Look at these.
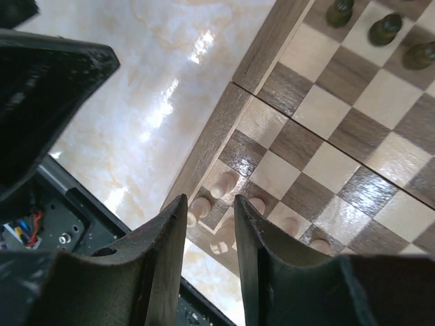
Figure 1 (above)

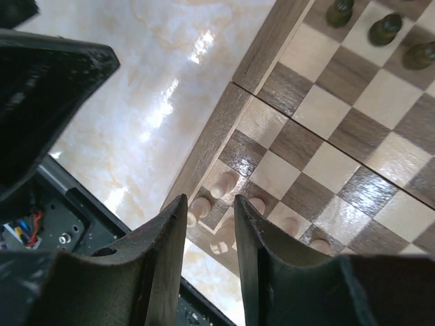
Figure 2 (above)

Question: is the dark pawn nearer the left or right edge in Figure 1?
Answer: Right.

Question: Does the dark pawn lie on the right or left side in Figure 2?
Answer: Right.

